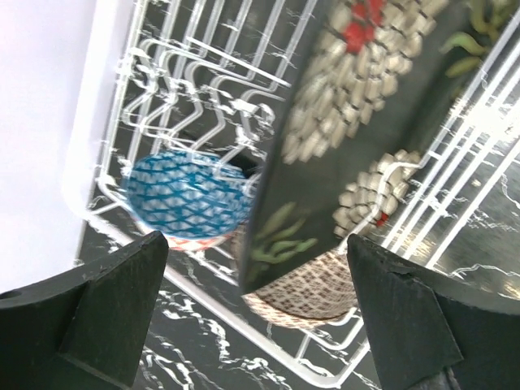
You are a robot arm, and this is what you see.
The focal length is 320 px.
From the dish rack at pixel (136, 118), the jaws are off to the right as seen in the photo.
To get to the spot where the dish rack at pixel (136, 118) is, the blue bowl at pixel (177, 197) should go, by the camera's axes, 7.1 cm to the left, 10.1 cm up and 6.7 cm forward.
